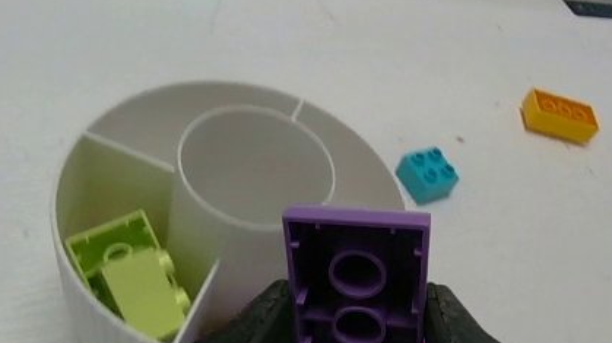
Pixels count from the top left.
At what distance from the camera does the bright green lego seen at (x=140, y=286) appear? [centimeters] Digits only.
20.6
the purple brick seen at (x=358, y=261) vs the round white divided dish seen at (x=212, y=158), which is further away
round white divided dish
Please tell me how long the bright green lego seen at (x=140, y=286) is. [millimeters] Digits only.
34
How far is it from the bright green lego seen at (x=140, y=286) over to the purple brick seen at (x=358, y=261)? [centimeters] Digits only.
10.8
